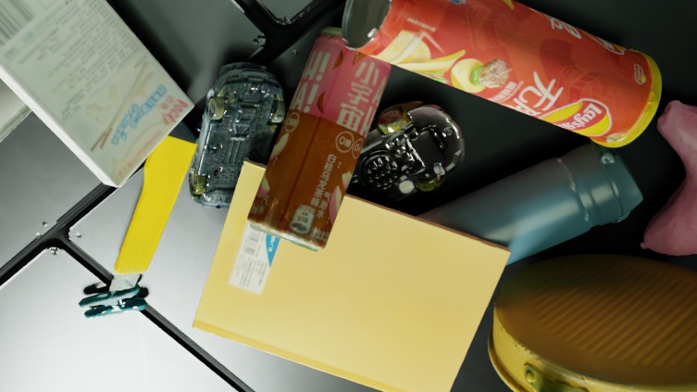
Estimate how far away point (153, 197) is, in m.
0.661
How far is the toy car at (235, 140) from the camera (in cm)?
62.9
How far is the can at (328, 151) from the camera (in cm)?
58.6
